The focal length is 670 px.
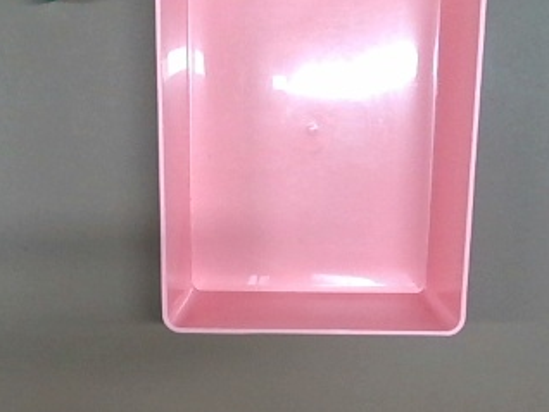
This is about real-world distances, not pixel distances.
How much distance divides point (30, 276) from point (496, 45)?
0.472 metres

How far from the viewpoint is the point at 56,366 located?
637 mm

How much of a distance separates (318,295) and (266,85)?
7.68 inches

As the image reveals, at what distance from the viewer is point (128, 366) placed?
63.5cm

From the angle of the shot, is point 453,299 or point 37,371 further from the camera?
point 37,371

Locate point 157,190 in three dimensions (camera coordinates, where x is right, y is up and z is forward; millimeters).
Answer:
(-107, 13, 615)

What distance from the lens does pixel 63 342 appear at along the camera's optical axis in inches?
24.95

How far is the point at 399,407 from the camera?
0.635m

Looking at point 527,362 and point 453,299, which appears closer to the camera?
point 453,299

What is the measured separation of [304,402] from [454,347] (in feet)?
0.502

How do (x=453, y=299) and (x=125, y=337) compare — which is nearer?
(x=453, y=299)

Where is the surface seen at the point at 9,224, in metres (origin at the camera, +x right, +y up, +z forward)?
(-0.248, -0.018, 0.622)

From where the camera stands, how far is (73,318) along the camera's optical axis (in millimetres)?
631

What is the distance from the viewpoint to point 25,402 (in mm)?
642

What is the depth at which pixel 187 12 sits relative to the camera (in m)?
0.595

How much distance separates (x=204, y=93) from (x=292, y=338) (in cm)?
24.1

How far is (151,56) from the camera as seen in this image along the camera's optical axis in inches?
23.68

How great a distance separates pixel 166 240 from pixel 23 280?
0.597ft

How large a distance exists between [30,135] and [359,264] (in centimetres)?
32.4

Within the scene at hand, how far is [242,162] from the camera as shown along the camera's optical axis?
2.003ft

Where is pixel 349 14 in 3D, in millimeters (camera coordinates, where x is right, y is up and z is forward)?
(64, 164, 593)
